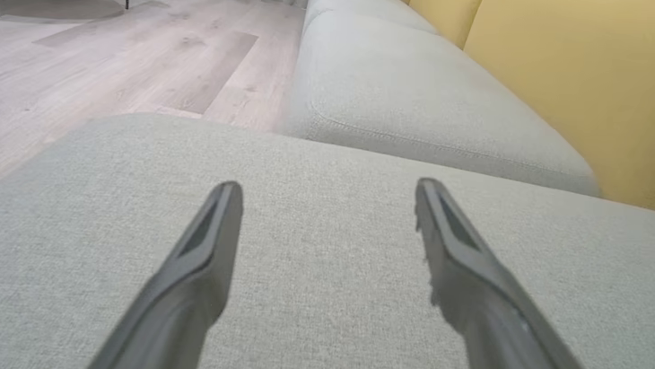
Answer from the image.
- Depth estimate for the spot at pixel (449, 13), please. I need it in cm.
- The depth is 191.4 centimetres.
- Is the spot at pixel (5, 114) nearer the camera than the spot at pixel (400, 308), or is it the reverse?
- Looks like the spot at pixel (400, 308).
- Estimate, in the real 3D scene, the distance from the spot at pixel (449, 238) to the spot at pixel (5, 114). I need it in cm.
- It comes to 136.2 centimetres.
- quick check: the spot at pixel (139, 207) or the spot at pixel (318, 89) closer to cam?
- That would be the spot at pixel (139, 207).
- Which is nearest the camera out of the spot at pixel (449, 238) and the spot at pixel (511, 33)?
- The spot at pixel (449, 238) is closer.
- Measure the spot at pixel (449, 13) to the spot at pixel (400, 308), straight line. I need it in cm.
- I'd say 188.5 centimetres.
